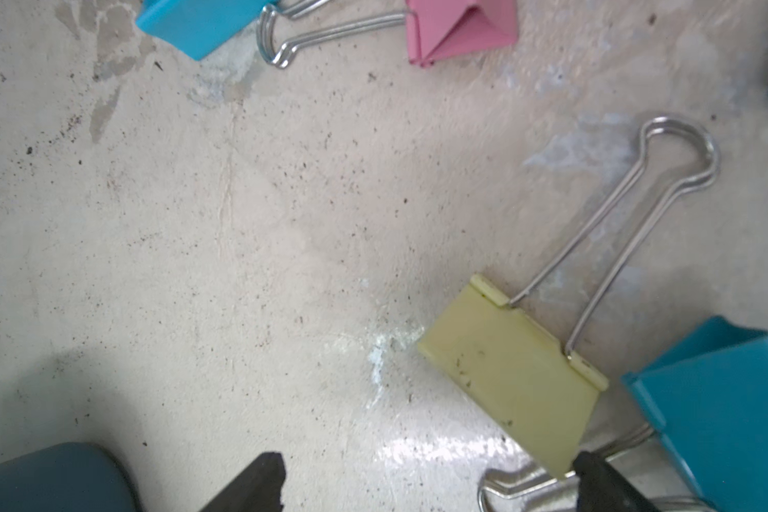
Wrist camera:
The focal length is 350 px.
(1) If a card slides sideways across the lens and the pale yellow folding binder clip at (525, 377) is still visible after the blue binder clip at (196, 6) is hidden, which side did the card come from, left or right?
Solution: Left.
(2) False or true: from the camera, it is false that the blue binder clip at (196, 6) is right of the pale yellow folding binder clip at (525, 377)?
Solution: True.
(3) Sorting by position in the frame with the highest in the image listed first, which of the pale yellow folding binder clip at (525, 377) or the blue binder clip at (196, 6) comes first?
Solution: The blue binder clip.
